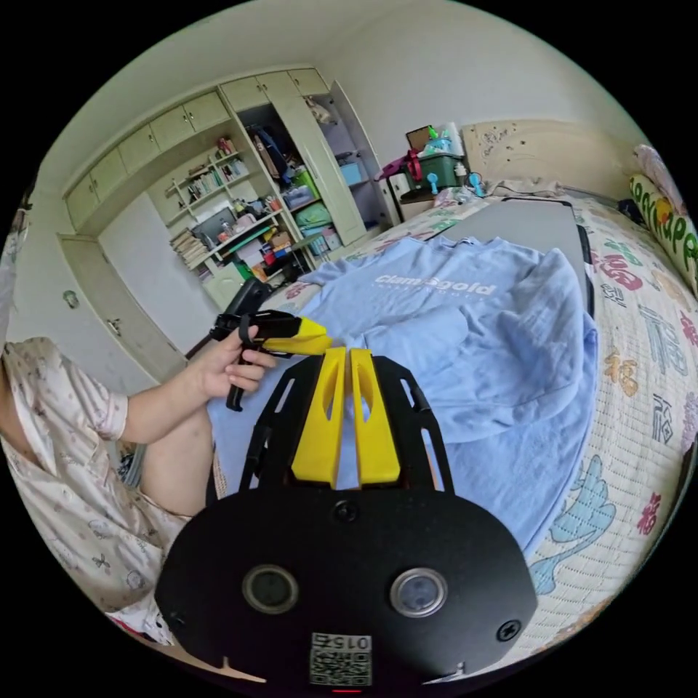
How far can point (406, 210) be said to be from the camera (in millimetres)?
2675

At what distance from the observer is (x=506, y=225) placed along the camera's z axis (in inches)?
32.73

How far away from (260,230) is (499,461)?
4389mm

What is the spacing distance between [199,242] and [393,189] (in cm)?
345.8

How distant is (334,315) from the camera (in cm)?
68.6

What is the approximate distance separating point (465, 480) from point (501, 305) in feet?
1.35

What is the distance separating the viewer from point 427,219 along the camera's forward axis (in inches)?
58.61

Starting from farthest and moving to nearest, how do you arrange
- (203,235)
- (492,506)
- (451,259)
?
1. (203,235)
2. (451,259)
3. (492,506)

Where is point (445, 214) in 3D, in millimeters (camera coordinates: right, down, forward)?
(842, -1244, 1448)

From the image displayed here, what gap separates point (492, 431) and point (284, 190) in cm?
472.5

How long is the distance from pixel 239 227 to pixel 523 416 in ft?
14.30

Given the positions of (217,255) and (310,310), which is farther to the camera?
(217,255)

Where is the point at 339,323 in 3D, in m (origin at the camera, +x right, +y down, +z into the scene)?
(-0.033, -0.101, 0.632)

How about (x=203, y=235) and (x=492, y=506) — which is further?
(x=203, y=235)

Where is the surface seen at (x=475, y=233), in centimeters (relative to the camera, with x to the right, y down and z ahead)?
(67.8, -65.8, 86.9)

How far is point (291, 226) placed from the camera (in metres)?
3.39

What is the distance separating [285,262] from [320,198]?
150.1 cm

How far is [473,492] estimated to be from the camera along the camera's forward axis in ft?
0.70

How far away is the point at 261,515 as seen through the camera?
0.141 feet

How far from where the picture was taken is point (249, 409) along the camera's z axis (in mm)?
542

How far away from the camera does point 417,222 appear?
1.51 metres

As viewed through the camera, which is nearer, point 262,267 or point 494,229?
point 494,229

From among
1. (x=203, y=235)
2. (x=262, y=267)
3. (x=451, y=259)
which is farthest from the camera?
(x=262, y=267)
